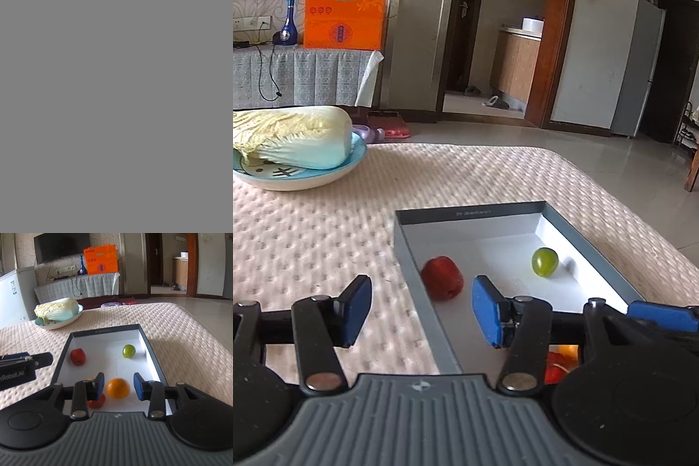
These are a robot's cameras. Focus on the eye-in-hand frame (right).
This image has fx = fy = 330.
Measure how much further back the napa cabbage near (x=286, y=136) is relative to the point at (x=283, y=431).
The napa cabbage near (x=286, y=136) sits deeper in the scene than the point at (x=283, y=431), by 30.6cm.
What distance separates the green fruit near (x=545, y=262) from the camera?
From the lens, the green fruit near (x=545, y=262) is about 30.5cm away.
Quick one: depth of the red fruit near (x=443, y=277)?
In this image, the depth of the red fruit near (x=443, y=277) is roughly 25.5cm.
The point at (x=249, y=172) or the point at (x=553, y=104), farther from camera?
Seen from the camera, of the point at (x=249, y=172) and the point at (x=553, y=104) the further one is the point at (x=553, y=104).
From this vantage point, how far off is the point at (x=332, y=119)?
Seen from the camera, the point at (x=332, y=119) lies at a depth of 37.0cm.
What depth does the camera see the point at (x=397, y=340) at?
The point at (x=397, y=340) is at a depth of 23.0cm.
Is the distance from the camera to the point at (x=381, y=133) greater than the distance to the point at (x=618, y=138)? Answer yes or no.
no
